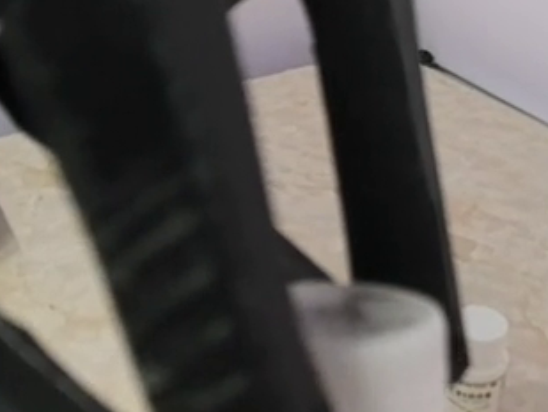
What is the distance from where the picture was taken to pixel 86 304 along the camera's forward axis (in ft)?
1.807

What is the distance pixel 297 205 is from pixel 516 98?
311 millimetres

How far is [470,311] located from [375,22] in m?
0.356

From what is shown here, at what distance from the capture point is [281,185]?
0.681m

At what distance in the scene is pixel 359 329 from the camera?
7.9cm

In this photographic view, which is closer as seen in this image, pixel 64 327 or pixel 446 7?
pixel 64 327

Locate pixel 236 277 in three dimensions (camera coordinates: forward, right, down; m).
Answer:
(0.055, -0.002, 0.004)

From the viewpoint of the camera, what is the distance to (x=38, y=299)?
1.824ft

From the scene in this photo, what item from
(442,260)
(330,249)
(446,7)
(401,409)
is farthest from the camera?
(446,7)

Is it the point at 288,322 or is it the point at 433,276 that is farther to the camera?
the point at 433,276

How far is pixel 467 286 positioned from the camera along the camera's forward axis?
563 millimetres

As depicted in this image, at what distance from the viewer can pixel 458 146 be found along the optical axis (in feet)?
2.408

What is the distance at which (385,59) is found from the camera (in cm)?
10.5

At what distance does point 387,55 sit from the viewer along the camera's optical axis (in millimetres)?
105

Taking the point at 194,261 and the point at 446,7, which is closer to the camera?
the point at 194,261

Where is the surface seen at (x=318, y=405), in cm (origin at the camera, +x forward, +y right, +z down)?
(6.4, 0.3, 1.4)

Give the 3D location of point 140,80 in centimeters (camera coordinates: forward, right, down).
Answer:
(5.1, -0.8, -0.7)

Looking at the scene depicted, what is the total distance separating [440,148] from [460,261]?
0.167 m

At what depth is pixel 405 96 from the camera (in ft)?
0.342

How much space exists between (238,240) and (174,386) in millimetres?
10

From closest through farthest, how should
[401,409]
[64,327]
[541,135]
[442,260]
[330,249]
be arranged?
[401,409] < [442,260] < [64,327] < [330,249] < [541,135]

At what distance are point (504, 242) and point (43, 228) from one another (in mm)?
320
